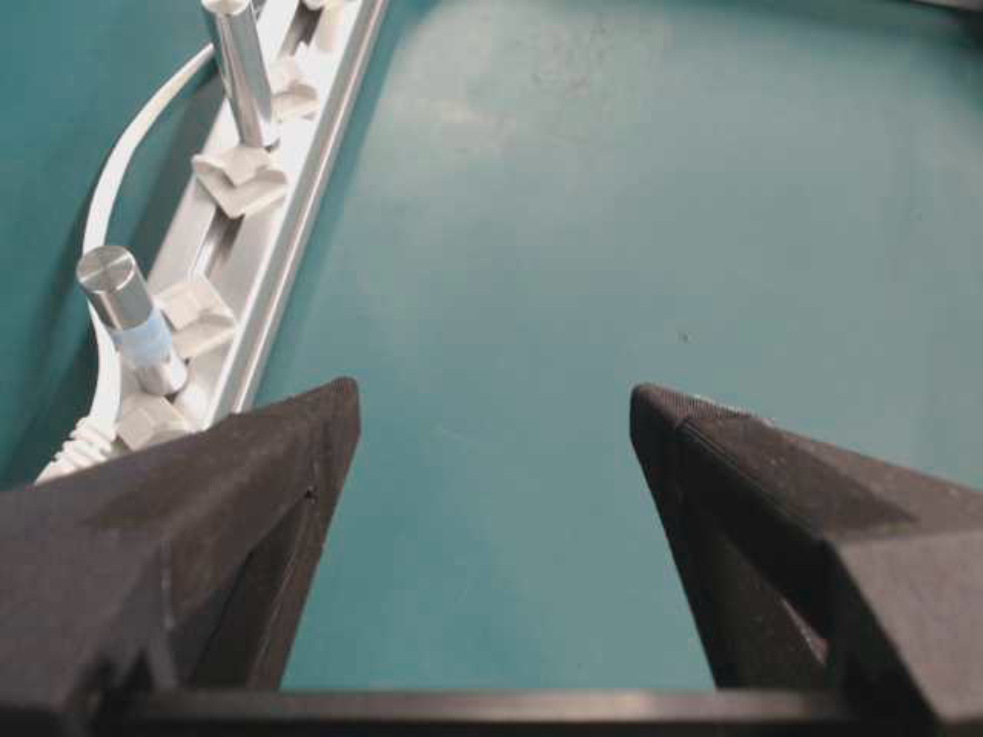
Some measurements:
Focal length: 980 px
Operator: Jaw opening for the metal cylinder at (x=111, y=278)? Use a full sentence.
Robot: The span of the metal cylinder at (x=111, y=278) from edge to edge is 0.011 metres.
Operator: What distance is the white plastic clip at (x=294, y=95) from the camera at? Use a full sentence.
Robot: From the lens, the white plastic clip at (x=294, y=95) is about 0.288 metres away.
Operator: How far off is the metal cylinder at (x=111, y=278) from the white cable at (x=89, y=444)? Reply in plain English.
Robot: Straight-line distance, the white cable at (x=89, y=444) to the metal cylinder at (x=111, y=278): 0.046 metres.
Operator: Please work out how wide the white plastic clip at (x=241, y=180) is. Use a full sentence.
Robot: The real-world width of the white plastic clip at (x=241, y=180) is close to 0.020 metres.
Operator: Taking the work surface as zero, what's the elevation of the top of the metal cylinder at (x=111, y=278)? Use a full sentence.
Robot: The top of the metal cylinder at (x=111, y=278) is 0.086 metres above the work surface.
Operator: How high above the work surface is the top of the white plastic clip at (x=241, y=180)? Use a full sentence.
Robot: The top of the white plastic clip at (x=241, y=180) is 0.039 metres above the work surface.
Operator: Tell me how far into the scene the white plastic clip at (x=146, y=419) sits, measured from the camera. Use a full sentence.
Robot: The range from the camera to the white plastic clip at (x=146, y=419) is 0.235 metres.
